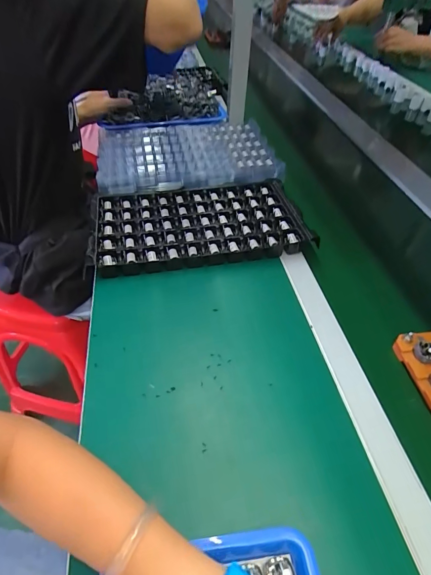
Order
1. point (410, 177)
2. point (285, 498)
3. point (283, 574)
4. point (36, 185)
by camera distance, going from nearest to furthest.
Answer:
point (283, 574) < point (285, 498) < point (36, 185) < point (410, 177)

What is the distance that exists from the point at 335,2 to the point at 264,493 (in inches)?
110.57

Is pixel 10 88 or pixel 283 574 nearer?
pixel 283 574

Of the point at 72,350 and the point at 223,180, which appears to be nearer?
the point at 223,180

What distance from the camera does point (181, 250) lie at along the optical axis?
564 millimetres

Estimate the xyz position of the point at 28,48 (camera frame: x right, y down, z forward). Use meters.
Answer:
(-0.254, -0.325, 0.491)

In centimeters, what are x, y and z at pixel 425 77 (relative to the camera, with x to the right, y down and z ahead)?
(84.2, -84.2, 144.5)

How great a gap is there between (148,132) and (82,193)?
205mm

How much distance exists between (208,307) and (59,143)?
0.43m

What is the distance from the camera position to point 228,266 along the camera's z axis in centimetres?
57.1

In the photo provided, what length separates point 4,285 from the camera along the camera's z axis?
2.487 ft

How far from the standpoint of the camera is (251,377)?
17.30 inches

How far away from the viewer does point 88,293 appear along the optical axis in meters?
0.71

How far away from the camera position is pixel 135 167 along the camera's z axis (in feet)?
2.23

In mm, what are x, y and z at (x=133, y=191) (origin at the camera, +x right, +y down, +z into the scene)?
(-150, -174, 656)

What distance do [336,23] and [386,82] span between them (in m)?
0.38

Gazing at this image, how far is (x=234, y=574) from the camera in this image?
0.23m

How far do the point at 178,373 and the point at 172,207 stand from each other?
1.058 feet

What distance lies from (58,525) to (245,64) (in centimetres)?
89.8

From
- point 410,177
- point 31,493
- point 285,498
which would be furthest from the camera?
point 410,177

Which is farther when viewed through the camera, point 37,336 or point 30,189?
point 37,336

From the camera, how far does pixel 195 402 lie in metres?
0.41

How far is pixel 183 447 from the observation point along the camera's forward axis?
37.7cm
